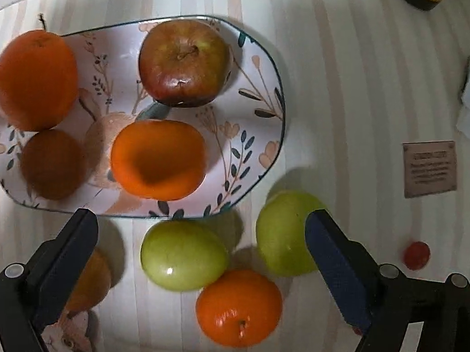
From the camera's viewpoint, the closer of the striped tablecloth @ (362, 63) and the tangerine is the tangerine.
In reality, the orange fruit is 6.1 cm wide.
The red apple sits 17.1 cm from the camera.
